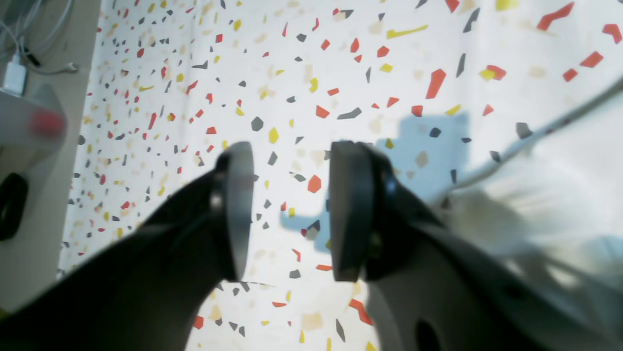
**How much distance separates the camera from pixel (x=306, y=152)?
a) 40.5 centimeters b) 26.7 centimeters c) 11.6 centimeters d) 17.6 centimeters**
b

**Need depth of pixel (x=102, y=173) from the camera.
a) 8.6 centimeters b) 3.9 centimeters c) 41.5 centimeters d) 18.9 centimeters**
c

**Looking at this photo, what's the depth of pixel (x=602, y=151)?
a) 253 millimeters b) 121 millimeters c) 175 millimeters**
c

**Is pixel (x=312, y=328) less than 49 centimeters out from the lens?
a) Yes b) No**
a

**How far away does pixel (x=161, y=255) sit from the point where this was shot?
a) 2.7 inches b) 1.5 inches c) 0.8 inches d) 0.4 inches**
a

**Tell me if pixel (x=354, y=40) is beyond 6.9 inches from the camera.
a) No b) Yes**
b

